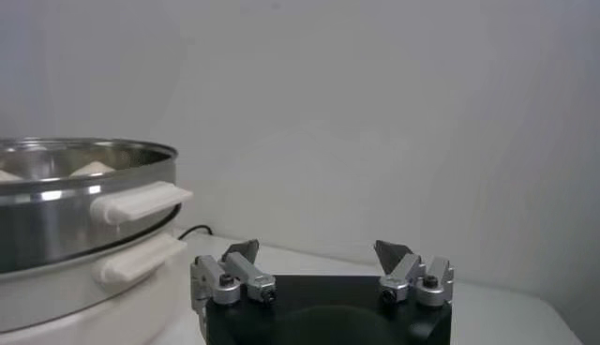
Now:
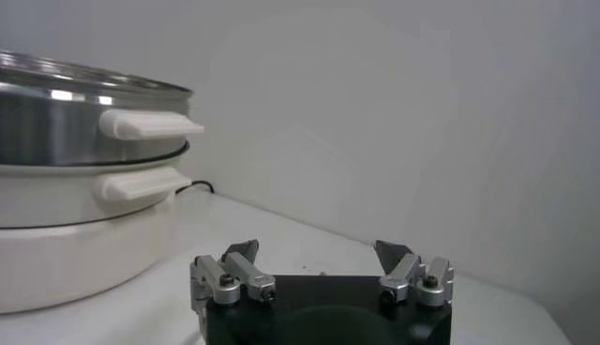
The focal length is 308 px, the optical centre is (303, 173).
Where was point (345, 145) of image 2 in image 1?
[333, 173]
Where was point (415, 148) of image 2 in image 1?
[401, 167]
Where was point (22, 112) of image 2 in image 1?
[14, 220]
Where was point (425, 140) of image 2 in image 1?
[409, 158]
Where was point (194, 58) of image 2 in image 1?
[175, 107]
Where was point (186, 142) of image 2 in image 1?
[177, 205]
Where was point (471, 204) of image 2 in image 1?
[463, 214]
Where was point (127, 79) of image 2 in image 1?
[111, 143]
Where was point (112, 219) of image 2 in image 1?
[114, 298]
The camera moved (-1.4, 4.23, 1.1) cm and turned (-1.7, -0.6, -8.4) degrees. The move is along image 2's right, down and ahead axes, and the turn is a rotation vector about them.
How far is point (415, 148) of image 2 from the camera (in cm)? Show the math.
In image 1: (401, 167)
Lens distortion: small
Without the rotation = (401, 167) rotated by (1.7, 0.6, 8.4) degrees = (405, 173)
Disparity in y = 173 - 148 = 25 px
Pixels from centre = 173 - 173 = 0 px
Depth = (focal length * move down - pixels from centre * move ahead) / disparity = (308 * 4.23 - 0 * 1.1) / 25 = (1302.84 - 0) / 25 = 1302.84 / 25 = 52.1 cm
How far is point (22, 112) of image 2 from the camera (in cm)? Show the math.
In image 1: (14, 220)
Lens distortion: small
Without the rotation = (14, 220) rotated by (1.7, 0.6, 8.4) degrees = (18, 168)
Disparity in y = 168 - 112 = 56 px
Pixels from centre = 168 - 173 = -5 px
Depth = (focal length * move down - pixels from centre * move ahead) / disparity = (308 * 4.23 - (-5) * 1.1) / 56 = (1302.84 - (-5.5)) / 56 = 1308.34 / 56 = 23.4 cm
